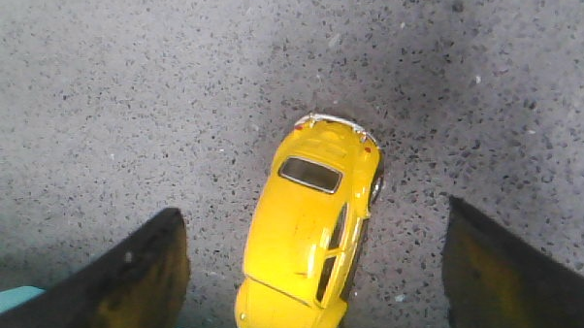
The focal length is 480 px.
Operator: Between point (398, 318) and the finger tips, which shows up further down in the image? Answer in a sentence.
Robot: In the image, point (398, 318) appears further down.
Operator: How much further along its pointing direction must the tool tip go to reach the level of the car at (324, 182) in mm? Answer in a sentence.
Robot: Along where the gripper points, the separation between its tips and the car is 71 millimetres.
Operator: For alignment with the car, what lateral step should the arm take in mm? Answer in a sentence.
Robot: With respect to the gripper tips, the lateral displacement of the car is 7 millimetres right.
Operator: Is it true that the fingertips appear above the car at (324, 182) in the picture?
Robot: No.
